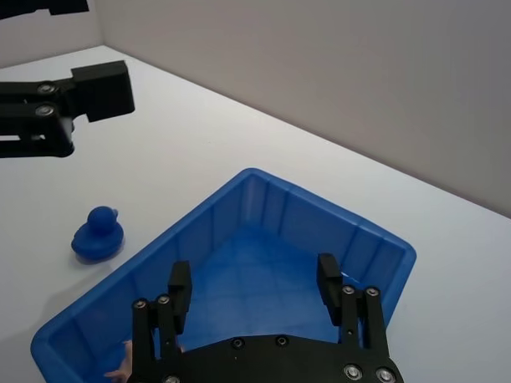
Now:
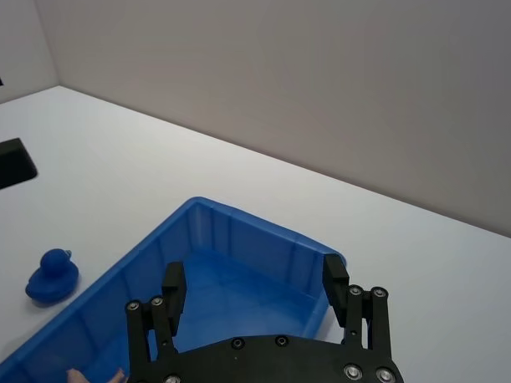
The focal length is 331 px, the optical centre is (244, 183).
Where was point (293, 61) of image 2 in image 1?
[363, 33]
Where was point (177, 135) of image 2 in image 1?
[223, 105]
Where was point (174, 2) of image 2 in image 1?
out of view
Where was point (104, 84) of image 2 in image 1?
[149, 47]
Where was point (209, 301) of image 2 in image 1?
[257, 278]
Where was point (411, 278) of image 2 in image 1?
[473, 278]
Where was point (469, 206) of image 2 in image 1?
out of view
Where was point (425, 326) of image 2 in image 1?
[490, 332]
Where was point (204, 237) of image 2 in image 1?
[253, 211]
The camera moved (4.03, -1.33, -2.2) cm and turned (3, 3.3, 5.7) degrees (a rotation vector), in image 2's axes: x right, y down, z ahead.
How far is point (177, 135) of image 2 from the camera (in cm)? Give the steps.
Match in image 1: (223, 105)
Lens distortion: small
With the camera's turn undone = (223, 105) rotated by (-3, -3.3, -5.7) degrees = (197, 126)
Shift in x = 197 − 177 = 20 px
Pixels from centre = 197 − 244 = -47 px
Depth = (focal length × move right − pixels from centre × move ahead) / shift = (331 × 4.03 − (-47) × (-2.2)) / 20 = (1333.93 − 103.4) / 20 = 1230.53 / 20 = 61.5 cm
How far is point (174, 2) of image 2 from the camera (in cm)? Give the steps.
Match in image 1: out of view, so can't triangulate
Estimated depth ≈ 52.2 cm
